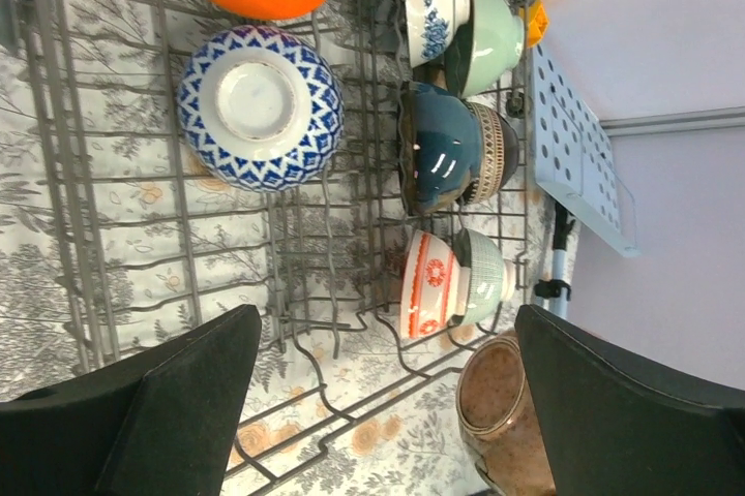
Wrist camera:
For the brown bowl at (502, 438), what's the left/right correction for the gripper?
Right by 2.5 inches.
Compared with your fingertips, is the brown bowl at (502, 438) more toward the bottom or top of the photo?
Bottom.
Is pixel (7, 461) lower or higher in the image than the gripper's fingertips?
Lower.
